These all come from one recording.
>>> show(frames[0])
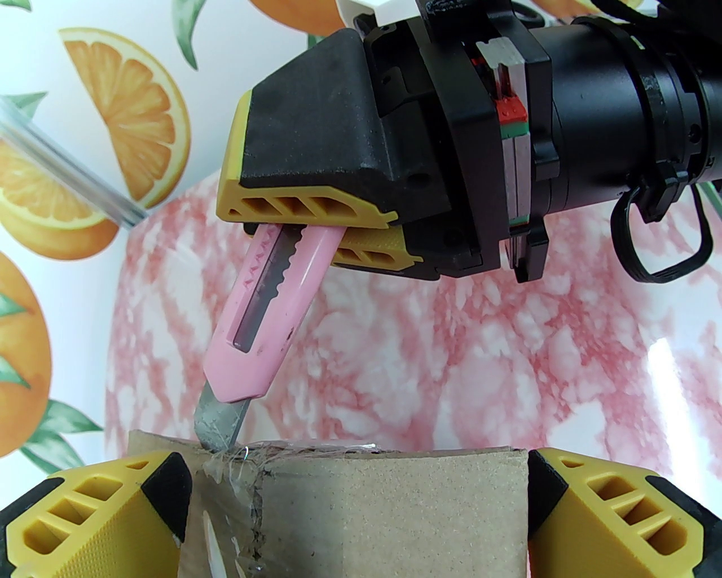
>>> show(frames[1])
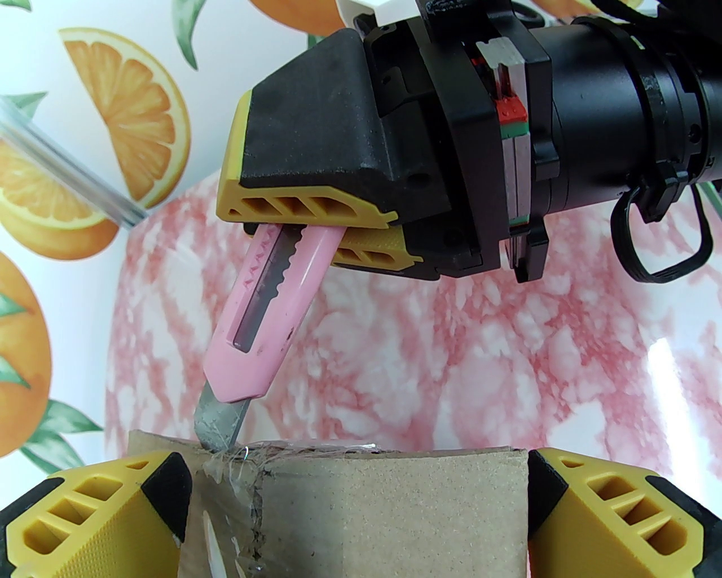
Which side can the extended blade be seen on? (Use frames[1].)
left
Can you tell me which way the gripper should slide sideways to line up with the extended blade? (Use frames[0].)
left
